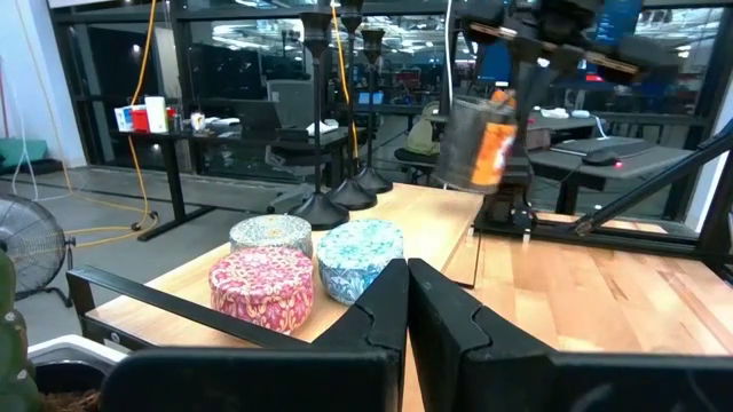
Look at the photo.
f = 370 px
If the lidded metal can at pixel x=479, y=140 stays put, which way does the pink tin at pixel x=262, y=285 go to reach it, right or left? Right.
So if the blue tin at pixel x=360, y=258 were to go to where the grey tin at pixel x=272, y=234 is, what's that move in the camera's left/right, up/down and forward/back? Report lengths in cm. Left 6.6 centimetres, up 1.4 centimetres and forward 3.1 centimetres.
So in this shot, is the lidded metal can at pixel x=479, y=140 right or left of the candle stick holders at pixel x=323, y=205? Right.
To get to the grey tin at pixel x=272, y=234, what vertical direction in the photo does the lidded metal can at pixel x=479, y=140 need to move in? Down.
